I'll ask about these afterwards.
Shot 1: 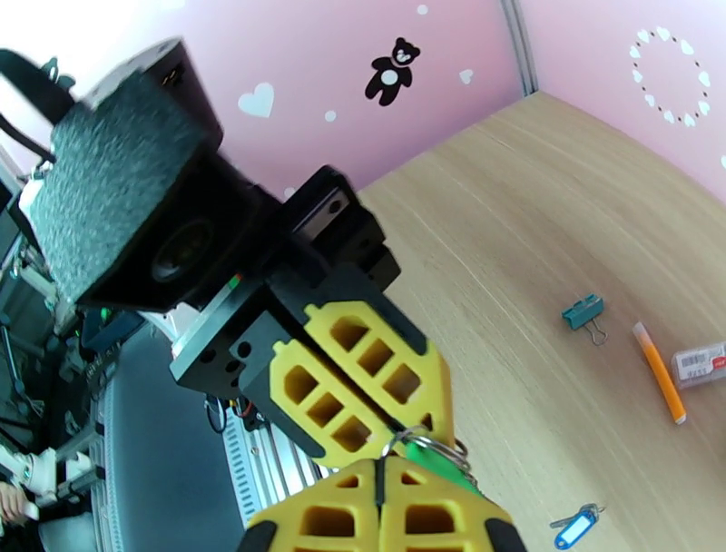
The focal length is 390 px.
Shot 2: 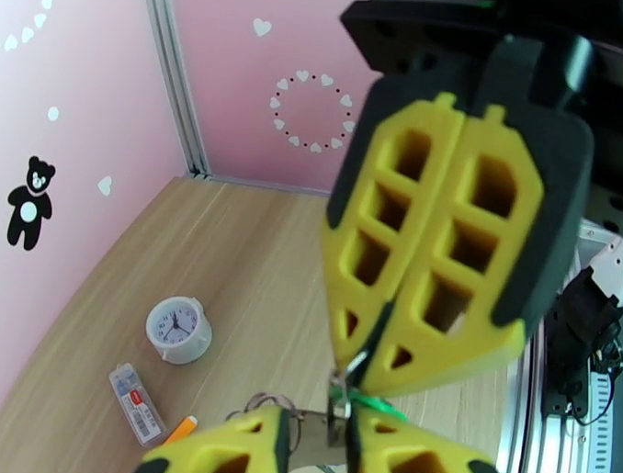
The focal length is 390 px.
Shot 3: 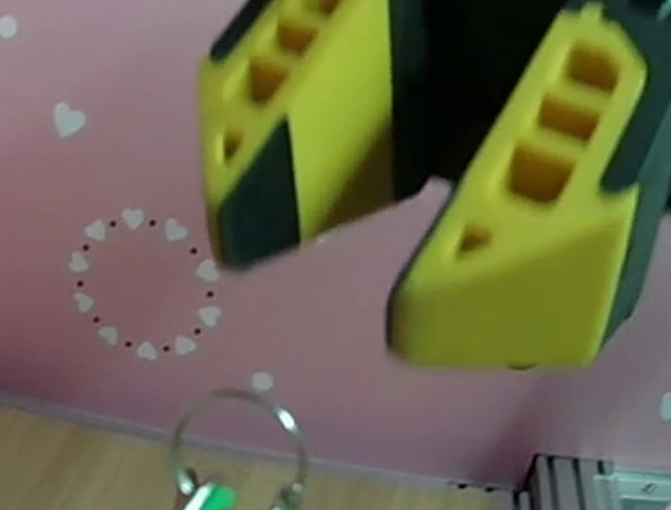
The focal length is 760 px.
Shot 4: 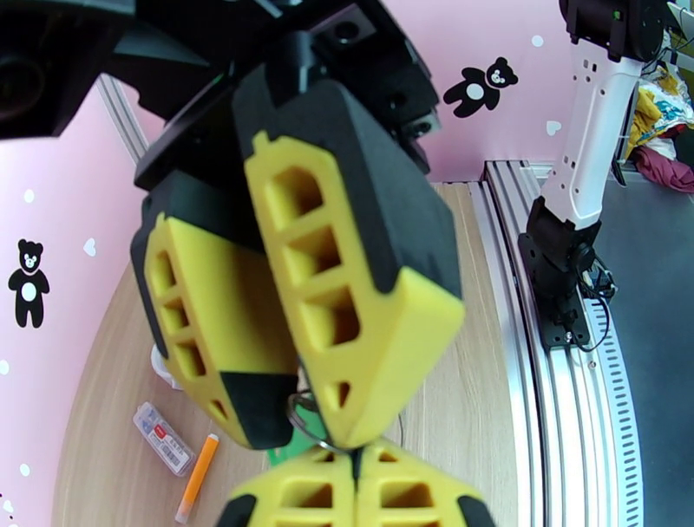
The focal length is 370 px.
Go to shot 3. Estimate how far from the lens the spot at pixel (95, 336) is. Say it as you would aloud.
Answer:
eighty-one centimetres
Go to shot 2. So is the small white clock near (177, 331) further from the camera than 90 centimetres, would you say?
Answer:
no
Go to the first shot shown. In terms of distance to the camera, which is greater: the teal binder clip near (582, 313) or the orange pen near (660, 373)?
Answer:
the teal binder clip
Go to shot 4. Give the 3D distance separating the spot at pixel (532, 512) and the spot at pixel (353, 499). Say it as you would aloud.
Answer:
thirty-six centimetres
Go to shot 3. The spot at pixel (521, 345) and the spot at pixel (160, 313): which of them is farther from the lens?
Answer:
the spot at pixel (160, 313)
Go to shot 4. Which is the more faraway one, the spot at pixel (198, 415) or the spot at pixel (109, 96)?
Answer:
the spot at pixel (109, 96)
